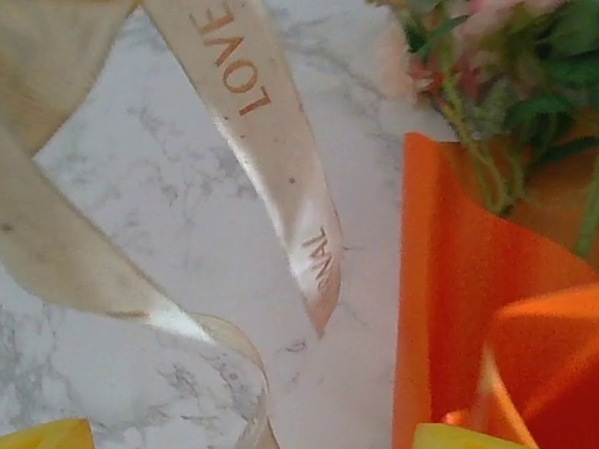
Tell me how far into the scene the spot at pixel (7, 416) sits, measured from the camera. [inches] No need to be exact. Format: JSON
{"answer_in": 15}
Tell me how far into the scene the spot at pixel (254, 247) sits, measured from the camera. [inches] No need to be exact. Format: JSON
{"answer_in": 15}
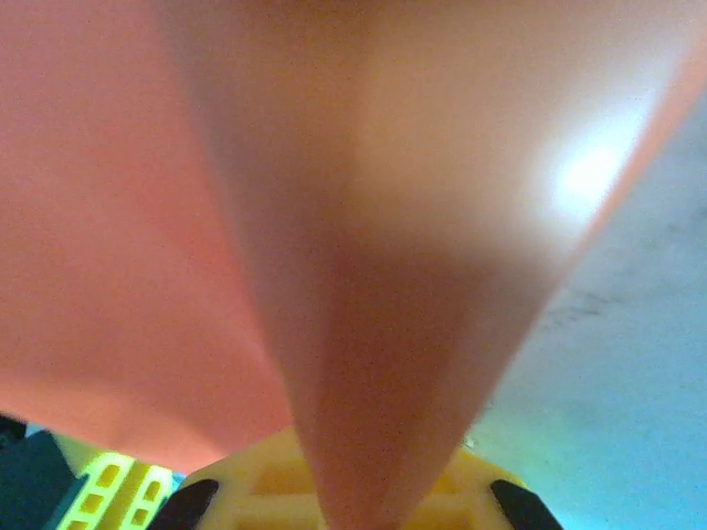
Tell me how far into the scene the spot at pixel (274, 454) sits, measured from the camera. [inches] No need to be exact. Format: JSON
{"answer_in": 3}
